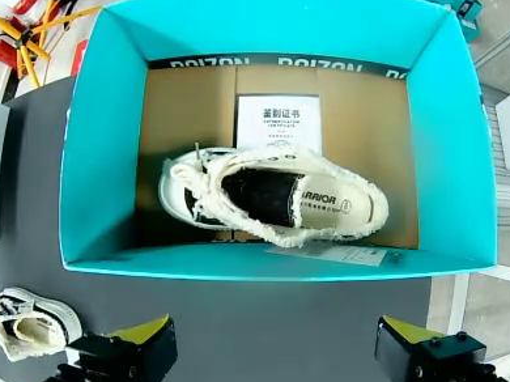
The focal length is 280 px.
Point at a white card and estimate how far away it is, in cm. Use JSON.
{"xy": [267, 118], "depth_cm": 34.6}
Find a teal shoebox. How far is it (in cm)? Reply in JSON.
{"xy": [141, 35], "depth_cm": 25.5}
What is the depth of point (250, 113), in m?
0.345
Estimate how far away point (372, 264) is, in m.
0.220
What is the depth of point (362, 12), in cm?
22.6
